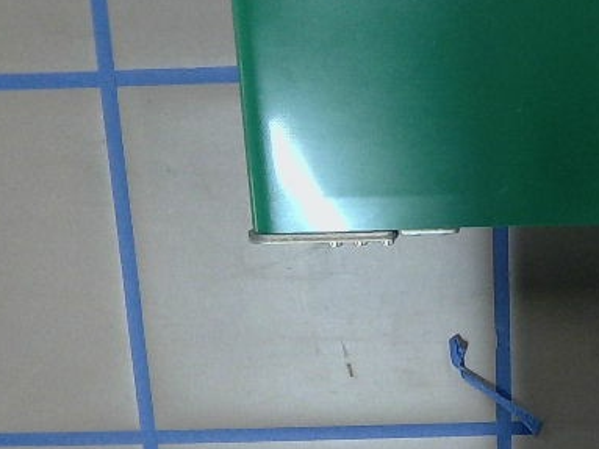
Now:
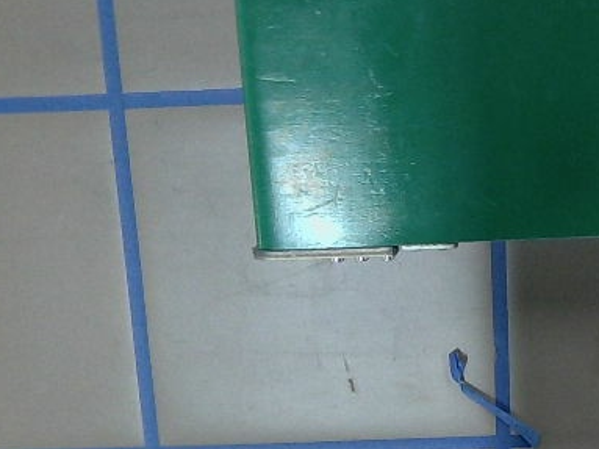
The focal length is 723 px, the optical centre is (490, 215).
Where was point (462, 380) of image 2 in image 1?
[462, 366]
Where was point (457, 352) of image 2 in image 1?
[457, 338]
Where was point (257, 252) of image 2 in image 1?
[253, 235]
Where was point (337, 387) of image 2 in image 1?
[335, 372]
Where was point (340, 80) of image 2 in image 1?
[338, 59]
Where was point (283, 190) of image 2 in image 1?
[280, 171]
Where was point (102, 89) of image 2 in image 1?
[94, 67]
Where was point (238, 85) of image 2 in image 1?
[233, 62]
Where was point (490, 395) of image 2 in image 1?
[490, 381]
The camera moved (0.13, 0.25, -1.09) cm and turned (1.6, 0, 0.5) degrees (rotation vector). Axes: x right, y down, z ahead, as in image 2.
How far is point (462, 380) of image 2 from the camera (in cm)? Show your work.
Same point in image 1: (462, 366)
Lens distortion: small
Corrected for the turn = (462, 366) rotated by (-1.6, 0, -0.5) degrees = (463, 387)
Shift in y = 387 - 380 = 7 px, too small to triangulate
Estimated depth ≈ 48.9 cm
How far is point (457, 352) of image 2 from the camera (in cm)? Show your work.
Same point in image 1: (457, 338)
Lens distortion: small
Corrected for the turn = (457, 338) rotated by (-1.6, 0, -0.5) degrees = (458, 359)
Shift in y = 359 - 352 = 7 px, too small to triangulate
Estimated depth ≈ 48.6 cm
